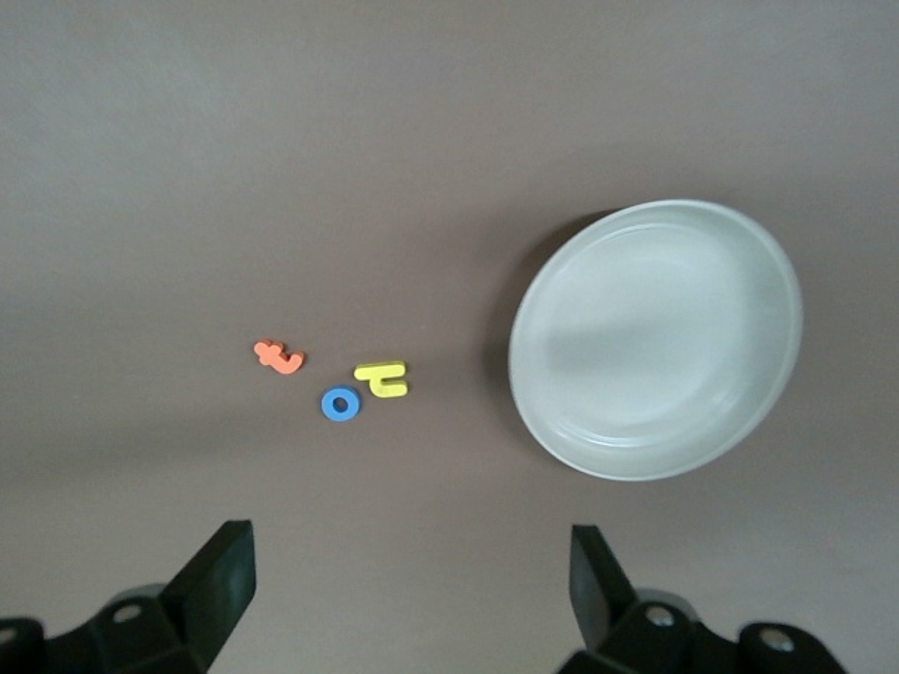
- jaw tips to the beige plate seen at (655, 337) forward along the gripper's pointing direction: 22.1 cm
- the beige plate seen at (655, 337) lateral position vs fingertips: Right: 15.5 cm
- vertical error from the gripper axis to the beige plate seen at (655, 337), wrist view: Up: 3.5 cm
